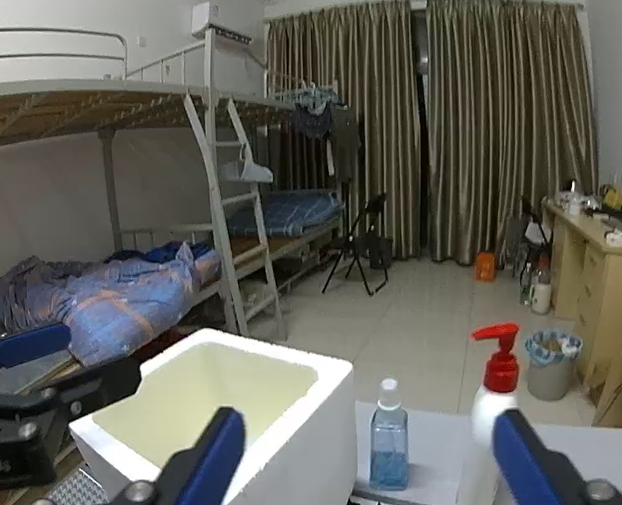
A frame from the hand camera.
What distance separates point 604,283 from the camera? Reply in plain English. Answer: From the look of it, point 604,283 is 1.31m from the camera.
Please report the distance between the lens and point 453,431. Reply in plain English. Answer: Point 453,431 lies at roughly 0.41m from the camera.
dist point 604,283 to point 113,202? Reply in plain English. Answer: Point 113,202 lies at a distance from point 604,283 of about 2.95m.
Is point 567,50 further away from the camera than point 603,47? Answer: Yes.
